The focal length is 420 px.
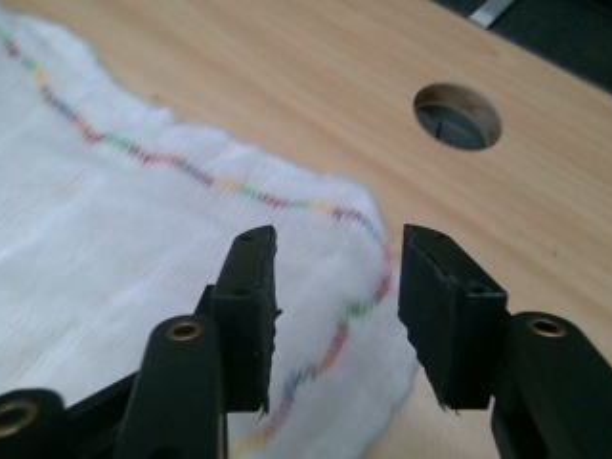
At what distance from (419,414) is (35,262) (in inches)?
5.93

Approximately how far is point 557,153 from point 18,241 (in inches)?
10.03

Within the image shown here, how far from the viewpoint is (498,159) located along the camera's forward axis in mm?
211

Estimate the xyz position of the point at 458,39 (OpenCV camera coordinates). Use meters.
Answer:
(0.094, -0.118, 0.257)

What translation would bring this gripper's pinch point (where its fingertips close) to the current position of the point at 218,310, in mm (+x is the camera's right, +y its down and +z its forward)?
(-23, 6, -40)

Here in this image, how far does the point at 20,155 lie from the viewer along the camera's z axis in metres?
0.174

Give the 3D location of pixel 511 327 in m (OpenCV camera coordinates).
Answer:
(0.034, 0.016, 0.068)

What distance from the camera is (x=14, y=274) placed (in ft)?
0.490

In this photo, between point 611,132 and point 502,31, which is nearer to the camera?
point 611,132

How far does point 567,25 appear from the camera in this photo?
4.738 ft

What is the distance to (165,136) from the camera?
7.45 inches

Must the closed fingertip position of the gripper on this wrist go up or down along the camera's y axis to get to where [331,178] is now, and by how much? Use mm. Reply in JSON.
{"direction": "up", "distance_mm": 32}

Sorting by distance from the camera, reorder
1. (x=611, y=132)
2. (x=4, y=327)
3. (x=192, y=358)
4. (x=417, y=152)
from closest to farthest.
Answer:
(x=192, y=358)
(x=4, y=327)
(x=417, y=152)
(x=611, y=132)

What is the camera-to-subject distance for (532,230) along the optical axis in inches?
7.59

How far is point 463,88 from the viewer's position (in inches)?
9.27

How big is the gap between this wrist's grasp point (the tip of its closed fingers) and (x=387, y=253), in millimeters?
69

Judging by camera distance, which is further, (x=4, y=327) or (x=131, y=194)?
(x=131, y=194)

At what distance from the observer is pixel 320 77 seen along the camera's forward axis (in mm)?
223

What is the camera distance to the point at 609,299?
180mm

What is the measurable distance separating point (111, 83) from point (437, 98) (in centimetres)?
17.4

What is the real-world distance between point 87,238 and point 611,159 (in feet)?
0.855

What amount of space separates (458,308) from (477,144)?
17.6 centimetres

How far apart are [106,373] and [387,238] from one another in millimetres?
119

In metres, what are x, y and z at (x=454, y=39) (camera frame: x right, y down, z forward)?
(0.092, -0.117, 0.256)

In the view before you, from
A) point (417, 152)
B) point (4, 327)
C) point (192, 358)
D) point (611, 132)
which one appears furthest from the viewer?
point (611, 132)

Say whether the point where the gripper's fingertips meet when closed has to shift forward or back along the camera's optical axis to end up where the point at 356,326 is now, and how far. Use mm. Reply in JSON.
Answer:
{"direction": "forward", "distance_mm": 46}

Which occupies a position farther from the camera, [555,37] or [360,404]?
[555,37]
